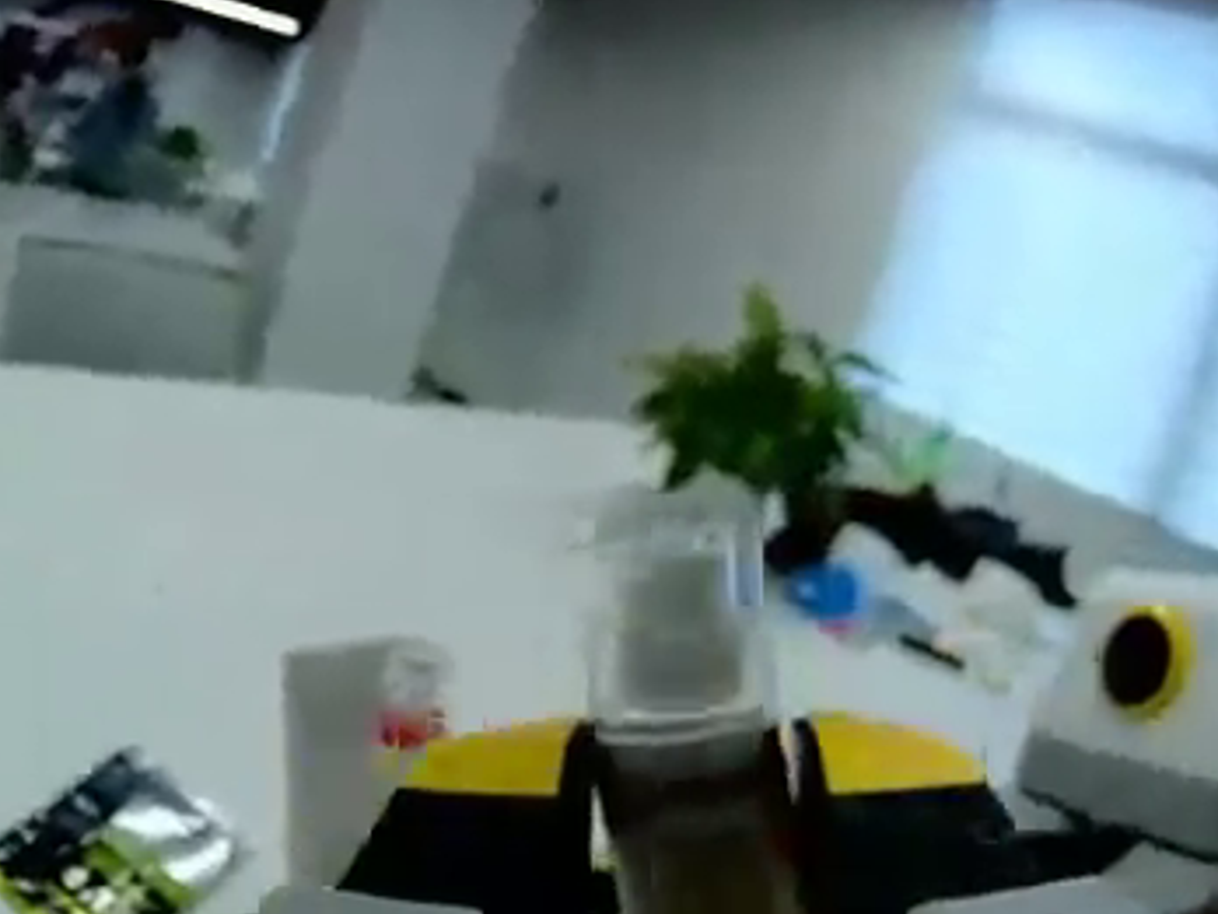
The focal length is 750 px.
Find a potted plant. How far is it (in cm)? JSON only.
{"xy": [771, 407], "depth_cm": 106.8}
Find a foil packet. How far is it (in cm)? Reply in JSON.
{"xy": [117, 856], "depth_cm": 27.3}
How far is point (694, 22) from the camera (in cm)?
303.3
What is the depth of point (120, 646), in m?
0.441
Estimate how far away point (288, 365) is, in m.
2.669
